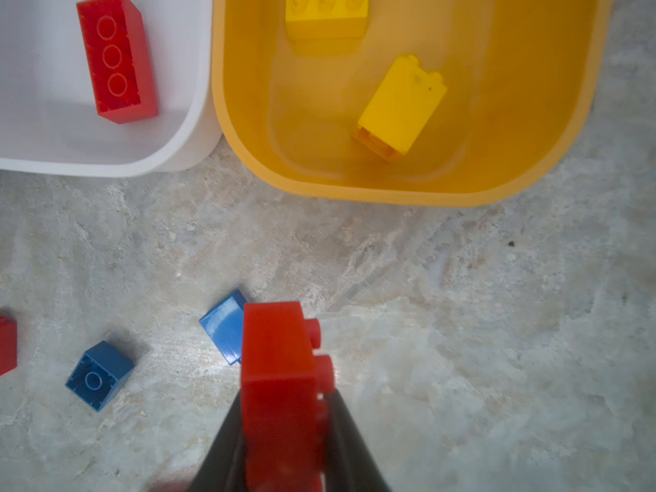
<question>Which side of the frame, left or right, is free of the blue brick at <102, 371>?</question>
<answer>right</answer>
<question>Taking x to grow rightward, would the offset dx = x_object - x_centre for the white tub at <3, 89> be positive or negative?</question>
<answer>negative</answer>
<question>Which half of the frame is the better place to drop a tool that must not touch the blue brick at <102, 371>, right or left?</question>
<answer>right</answer>
